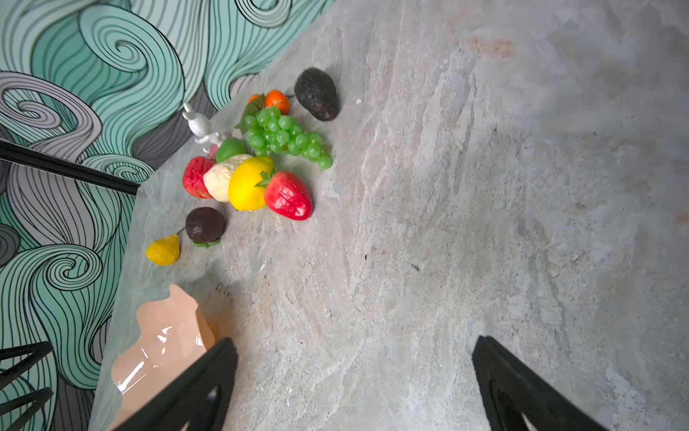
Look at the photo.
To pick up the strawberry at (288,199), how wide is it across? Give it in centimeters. 5.4 centimeters
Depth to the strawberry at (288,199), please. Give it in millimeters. 325 millimeters
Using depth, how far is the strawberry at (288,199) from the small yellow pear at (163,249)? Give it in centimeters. 35.1 centimeters
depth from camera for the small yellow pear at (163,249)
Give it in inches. 19.3 inches
